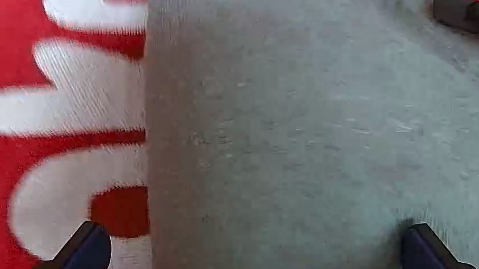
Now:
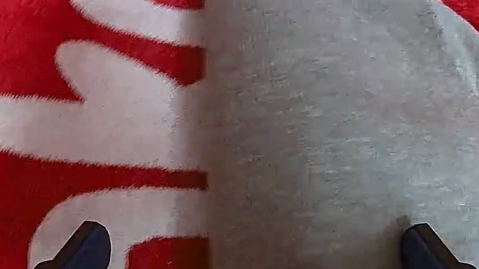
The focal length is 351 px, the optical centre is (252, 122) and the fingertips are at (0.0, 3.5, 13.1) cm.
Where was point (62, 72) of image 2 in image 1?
[38, 67]
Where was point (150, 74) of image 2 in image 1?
[109, 57]
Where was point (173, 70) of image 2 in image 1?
[128, 50]
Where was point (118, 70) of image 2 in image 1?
[83, 58]
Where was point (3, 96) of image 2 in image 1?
out of view
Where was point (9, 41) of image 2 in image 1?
out of view
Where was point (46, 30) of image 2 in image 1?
[24, 37]
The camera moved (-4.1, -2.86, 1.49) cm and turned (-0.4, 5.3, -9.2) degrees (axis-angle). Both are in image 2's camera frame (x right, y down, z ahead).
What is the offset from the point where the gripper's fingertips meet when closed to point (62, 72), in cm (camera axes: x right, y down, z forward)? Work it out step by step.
In image 1: (38, 67)
Lens distortion: too large to triangulate
Estimated depth ~ 13.3 cm
Right of the camera ~ -8.1 cm
Down from the camera ~ -2.2 cm
Offset = (right, down, depth) - fingertips = (-8.1, -2.2, 13.3) - (0.0, 3.5, 13.1) = (-8.1, -5.7, 0.2) cm
Between the fingers? no
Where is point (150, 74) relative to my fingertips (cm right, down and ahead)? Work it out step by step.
In image 1: (109, 57)
Lens distortion: too large to triangulate
Estimated depth ~ 14.7 cm
Right of the camera ~ -4.4 cm
Down from the camera ~ -2.1 cm
Offset = (right, down, depth) - fingertips = (-4.4, -2.1, 14.7) - (0.0, 3.5, 13.1) = (-4.4, -5.6, 1.6) cm
Between the fingers? no
